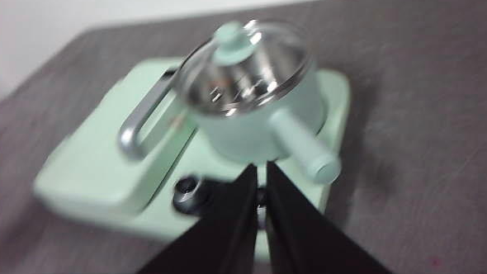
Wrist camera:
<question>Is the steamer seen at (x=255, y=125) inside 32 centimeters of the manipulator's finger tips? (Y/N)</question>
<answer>Y</answer>
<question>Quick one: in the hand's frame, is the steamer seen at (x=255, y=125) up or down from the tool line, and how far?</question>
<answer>9.6 centimeters down</answer>
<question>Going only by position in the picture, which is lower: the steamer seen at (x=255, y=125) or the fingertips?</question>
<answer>the fingertips</answer>
